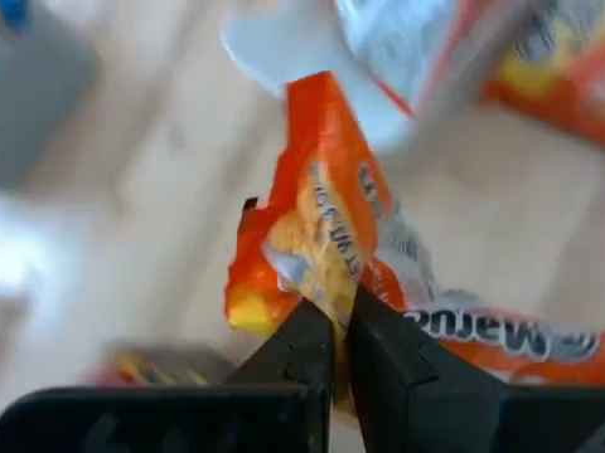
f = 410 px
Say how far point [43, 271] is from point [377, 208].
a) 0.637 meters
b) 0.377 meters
b)
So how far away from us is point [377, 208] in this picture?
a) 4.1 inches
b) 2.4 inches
a)
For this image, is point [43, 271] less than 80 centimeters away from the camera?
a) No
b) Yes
b)
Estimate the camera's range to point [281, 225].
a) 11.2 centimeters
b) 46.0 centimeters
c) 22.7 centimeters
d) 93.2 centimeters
a)
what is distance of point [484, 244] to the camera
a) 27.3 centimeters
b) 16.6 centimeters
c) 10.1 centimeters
a)
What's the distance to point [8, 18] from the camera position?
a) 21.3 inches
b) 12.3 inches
b)
